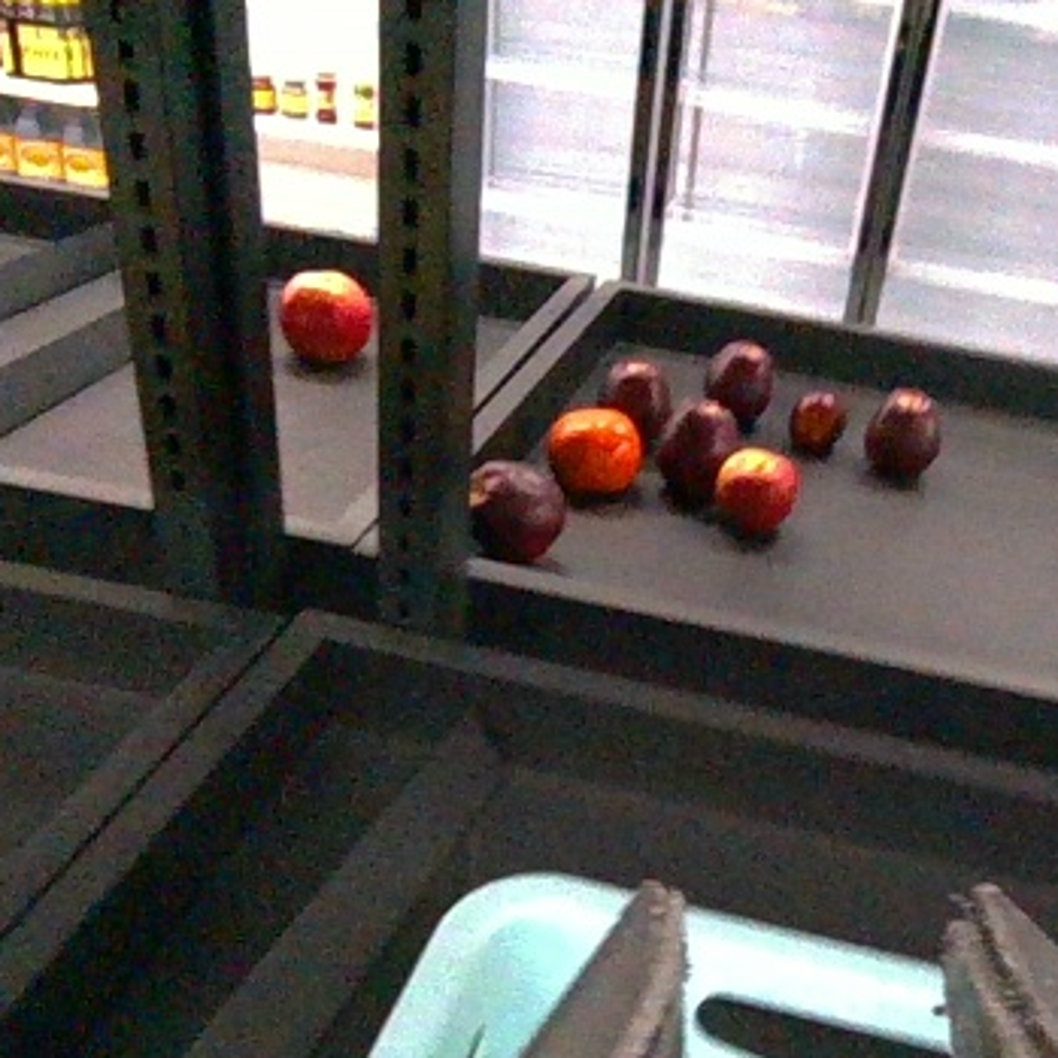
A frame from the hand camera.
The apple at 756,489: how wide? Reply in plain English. The width across the apple at 756,489 works out to 0.067 m.
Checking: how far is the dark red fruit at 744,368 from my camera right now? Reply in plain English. The dark red fruit at 744,368 is at a depth of 1.206 m.
